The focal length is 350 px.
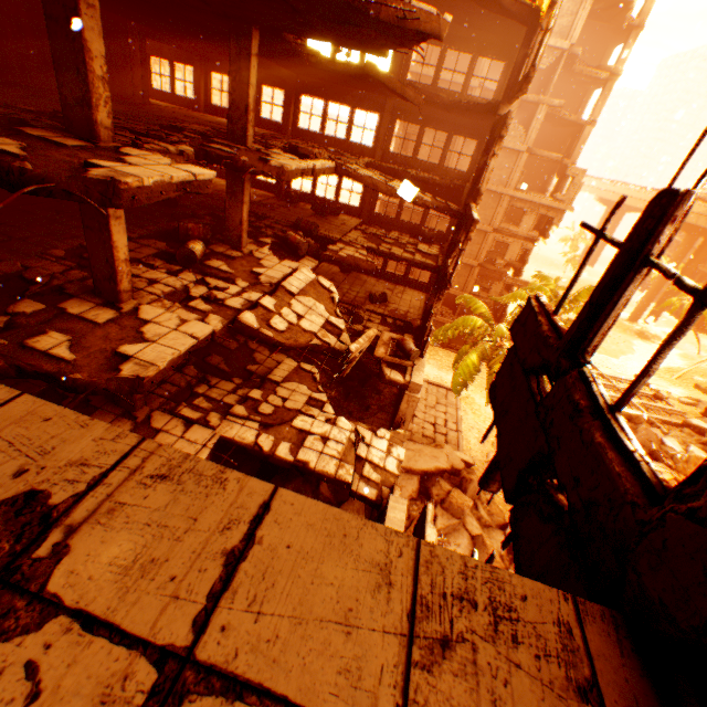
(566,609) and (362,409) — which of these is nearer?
(566,609)

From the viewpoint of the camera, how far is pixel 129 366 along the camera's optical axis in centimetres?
596

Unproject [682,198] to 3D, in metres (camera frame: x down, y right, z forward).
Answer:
(-0.87, 1.84, 1.98)

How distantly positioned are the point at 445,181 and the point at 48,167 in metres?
16.7

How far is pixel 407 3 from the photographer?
224 inches

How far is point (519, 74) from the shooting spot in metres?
11.5

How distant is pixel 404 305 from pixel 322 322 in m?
9.86

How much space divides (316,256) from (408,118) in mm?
9186

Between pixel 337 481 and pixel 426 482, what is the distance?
11892 mm

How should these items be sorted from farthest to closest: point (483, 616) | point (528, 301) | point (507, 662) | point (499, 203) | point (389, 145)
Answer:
point (499, 203) > point (389, 145) > point (528, 301) > point (483, 616) > point (507, 662)

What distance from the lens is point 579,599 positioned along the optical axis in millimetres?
1230

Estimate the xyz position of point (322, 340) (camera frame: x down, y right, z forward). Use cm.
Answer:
(-33, -82, 918)

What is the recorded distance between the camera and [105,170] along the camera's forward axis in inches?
175

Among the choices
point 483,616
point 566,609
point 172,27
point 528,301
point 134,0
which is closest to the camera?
point 483,616

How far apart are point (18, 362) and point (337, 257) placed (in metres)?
10.1

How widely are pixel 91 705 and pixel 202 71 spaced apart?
24112 millimetres

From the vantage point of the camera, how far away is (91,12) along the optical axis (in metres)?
5.16

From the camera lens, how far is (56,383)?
18.5 feet

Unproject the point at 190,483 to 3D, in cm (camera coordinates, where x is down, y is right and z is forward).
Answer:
(47, -59, 127)

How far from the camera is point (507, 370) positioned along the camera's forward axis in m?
3.60

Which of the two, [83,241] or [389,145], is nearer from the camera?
[83,241]

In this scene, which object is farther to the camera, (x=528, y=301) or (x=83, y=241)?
(x=83, y=241)

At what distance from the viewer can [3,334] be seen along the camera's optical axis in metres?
6.01
